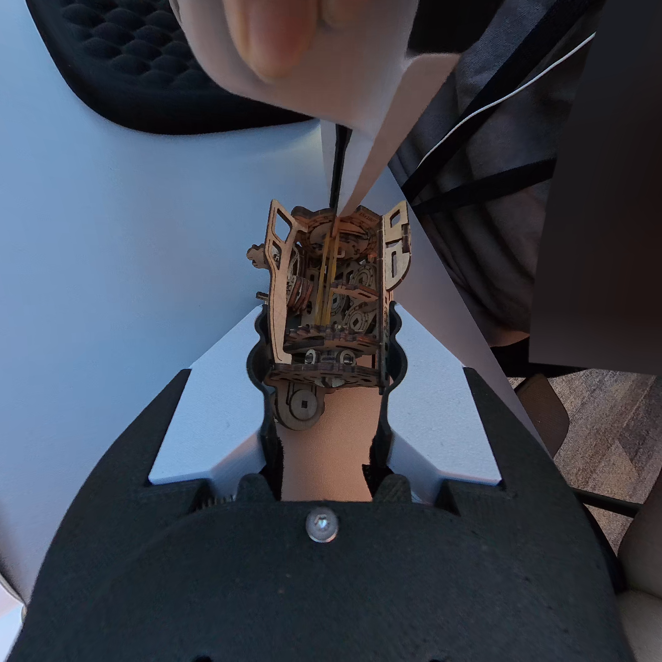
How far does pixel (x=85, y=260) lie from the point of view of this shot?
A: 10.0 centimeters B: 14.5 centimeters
B: 14.5 centimeters
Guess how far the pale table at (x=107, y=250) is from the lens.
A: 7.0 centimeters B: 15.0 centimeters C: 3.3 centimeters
B: 15.0 centimeters
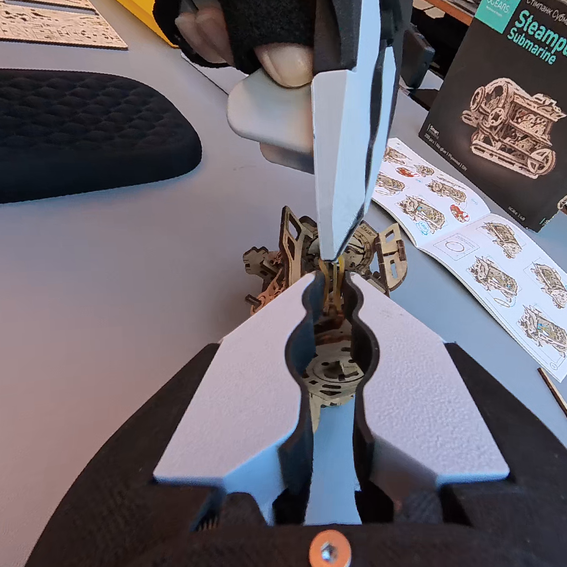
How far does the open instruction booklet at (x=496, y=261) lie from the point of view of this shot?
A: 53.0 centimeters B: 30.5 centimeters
B: 30.5 centimeters
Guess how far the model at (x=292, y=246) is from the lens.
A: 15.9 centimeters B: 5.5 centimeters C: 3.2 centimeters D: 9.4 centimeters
A: 15.9 centimeters
